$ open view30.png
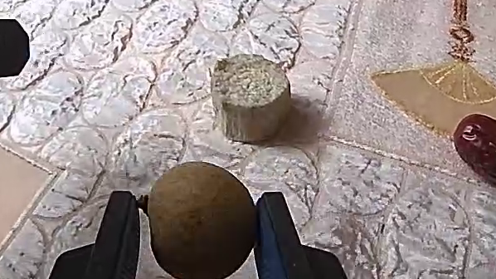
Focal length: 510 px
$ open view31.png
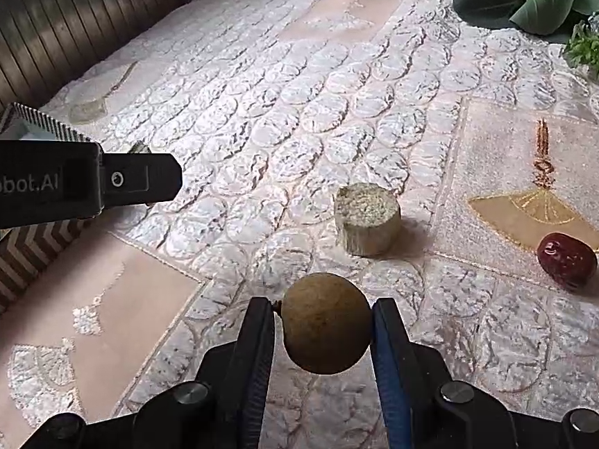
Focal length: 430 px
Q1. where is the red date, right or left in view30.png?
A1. Right.

